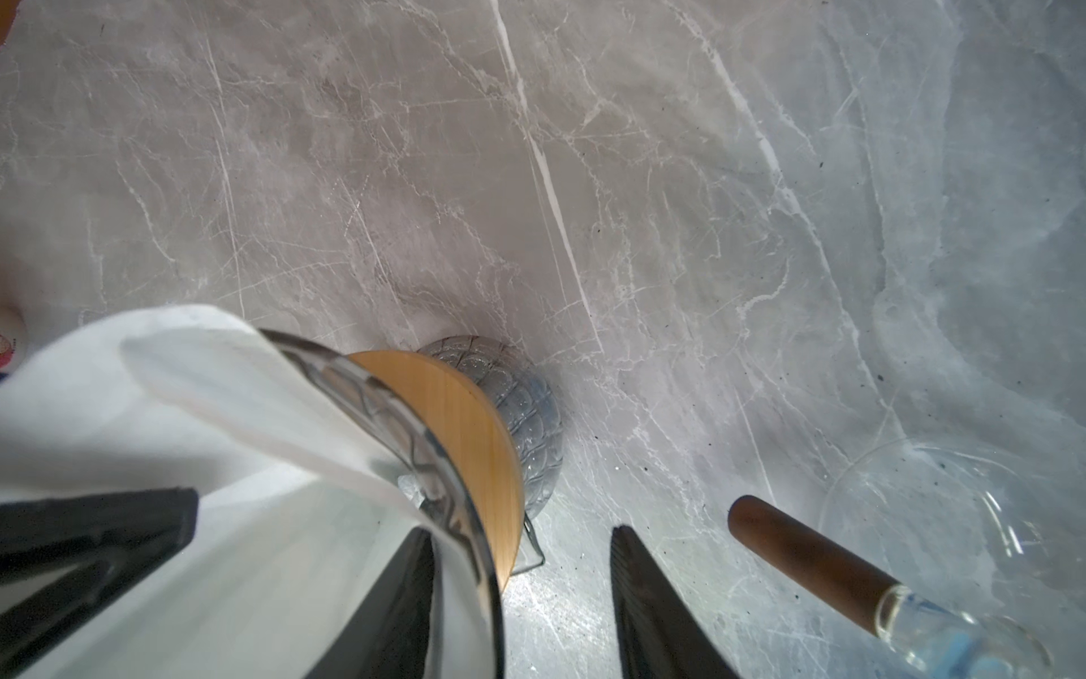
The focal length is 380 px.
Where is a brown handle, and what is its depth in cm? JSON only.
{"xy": [797, 550], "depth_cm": 15.7}
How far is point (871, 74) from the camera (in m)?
0.220
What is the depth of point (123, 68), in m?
0.275
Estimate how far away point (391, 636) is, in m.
0.065
